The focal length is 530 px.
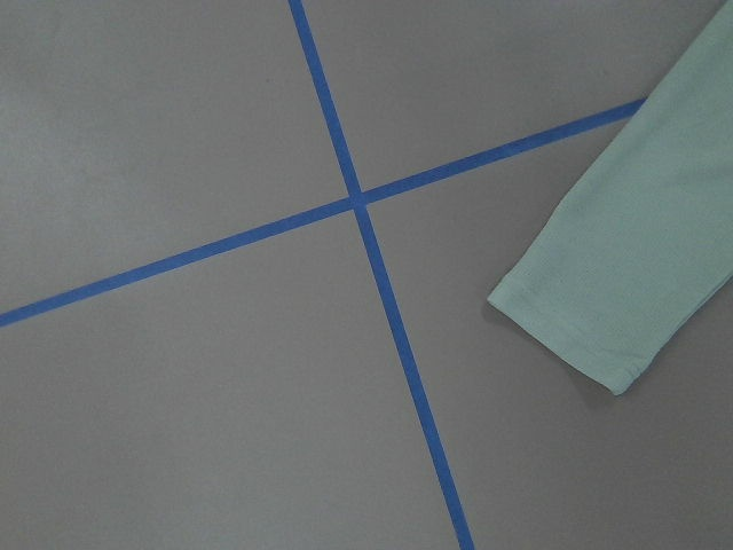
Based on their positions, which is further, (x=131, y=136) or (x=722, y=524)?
(x=131, y=136)

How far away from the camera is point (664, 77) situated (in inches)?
15.31

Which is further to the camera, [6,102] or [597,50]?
[6,102]

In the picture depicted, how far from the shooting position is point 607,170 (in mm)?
389

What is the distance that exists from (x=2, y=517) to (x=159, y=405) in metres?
0.16

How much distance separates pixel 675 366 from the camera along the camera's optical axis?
378mm

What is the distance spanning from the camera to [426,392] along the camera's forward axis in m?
0.39

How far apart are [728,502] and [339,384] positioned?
0.934 ft

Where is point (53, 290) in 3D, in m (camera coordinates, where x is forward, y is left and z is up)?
(0.425, 0.251, -0.010)

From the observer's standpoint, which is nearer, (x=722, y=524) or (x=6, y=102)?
(x=722, y=524)

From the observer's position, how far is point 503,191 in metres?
0.40

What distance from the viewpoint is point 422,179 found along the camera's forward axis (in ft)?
1.32

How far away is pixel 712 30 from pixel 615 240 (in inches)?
6.78

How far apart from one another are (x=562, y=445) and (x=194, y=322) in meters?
0.29

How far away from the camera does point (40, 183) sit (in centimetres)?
43.2

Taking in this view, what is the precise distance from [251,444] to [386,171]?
0.23m

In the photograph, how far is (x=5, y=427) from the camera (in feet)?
1.39

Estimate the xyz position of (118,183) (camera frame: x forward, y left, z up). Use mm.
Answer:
(426, 199, 75)

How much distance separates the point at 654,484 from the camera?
37.4cm

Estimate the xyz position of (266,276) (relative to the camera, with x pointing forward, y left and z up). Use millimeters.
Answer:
(410, 78, 1)

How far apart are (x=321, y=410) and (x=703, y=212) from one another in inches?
12.31
